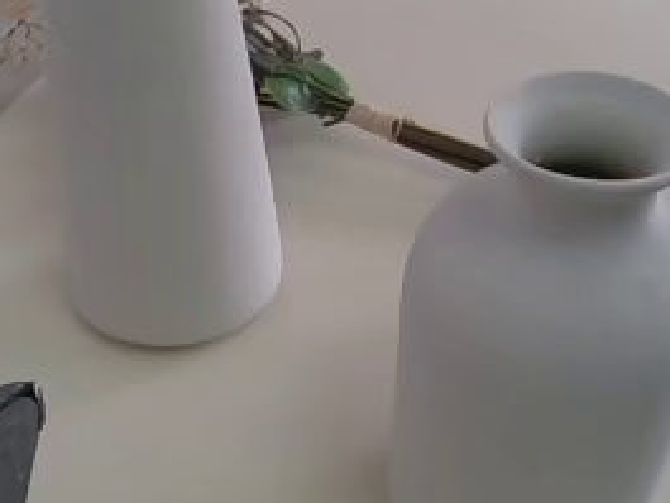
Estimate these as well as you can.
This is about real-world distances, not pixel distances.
line length the spot at pixel 415,355 to the spot at pixel 286,345: 0.120 meters.
the spot at pixel 18,304 vs the spot at pixel 415,355 depth delta: 0.130 meters.
farther object (the spot at pixel 286,345 | the spot at pixel 633,190): The spot at pixel 286,345.
nearer of the spot at pixel 656,403 and the spot at pixel 142,185: The spot at pixel 656,403.
Euclidean the spot at pixel 633,190–the spot at pixel 18,304: 0.246 meters.
camera range to the spot at pixel 403,461: 0.266 meters.
the spot at pixel 656,403 to the spot at pixel 403,461 straight line: 0.069 meters.
